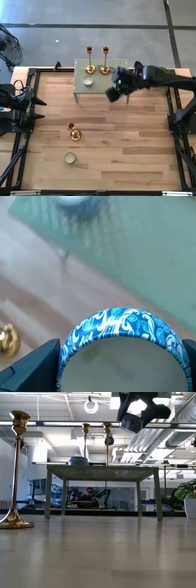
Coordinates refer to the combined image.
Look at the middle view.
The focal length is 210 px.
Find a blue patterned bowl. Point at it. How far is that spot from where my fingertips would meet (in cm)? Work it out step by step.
Where the fingertips would meet: pixel (125, 347), depth ~ 10.9 cm
Blue patterned bowl: pixel (120, 366), depth ~ 10.0 cm
Ahead = object depth - fingertip depth = 10.0 - 10.9 = -0.9 cm
Right of the fingertips ~ -0.3 cm
Down from the fingertips ~ 0.8 cm
Total distance = sqrt(ahead**2 + right**2 + down**2) = sqrt((-0.9)**2 + (-0.3)**2 + 0.8**2) = 1.2 cm
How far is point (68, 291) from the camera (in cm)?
39.5
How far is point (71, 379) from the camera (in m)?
0.100
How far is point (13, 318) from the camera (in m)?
0.416
